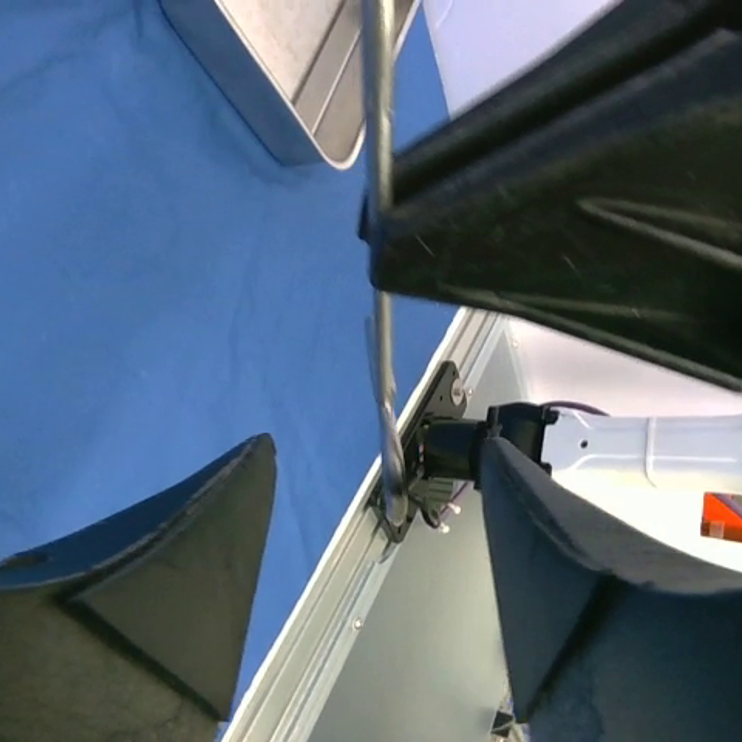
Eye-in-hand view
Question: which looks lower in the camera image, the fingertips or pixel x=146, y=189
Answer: The fingertips.

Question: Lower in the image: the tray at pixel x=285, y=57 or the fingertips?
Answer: The fingertips.

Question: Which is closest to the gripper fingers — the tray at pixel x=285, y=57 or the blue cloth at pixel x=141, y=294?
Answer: The blue cloth.

